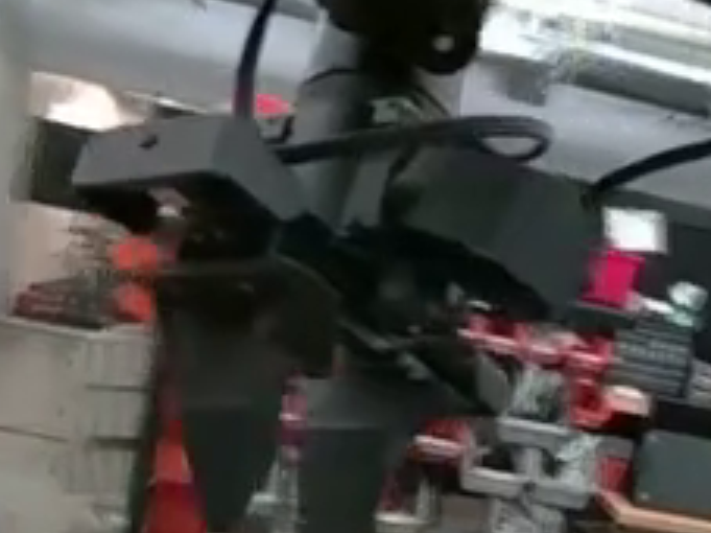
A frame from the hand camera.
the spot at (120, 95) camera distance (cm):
572.5
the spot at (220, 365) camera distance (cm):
31.4
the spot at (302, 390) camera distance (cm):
31.6
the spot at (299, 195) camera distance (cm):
29.7
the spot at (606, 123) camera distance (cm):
545.6
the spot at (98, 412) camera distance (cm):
283.7
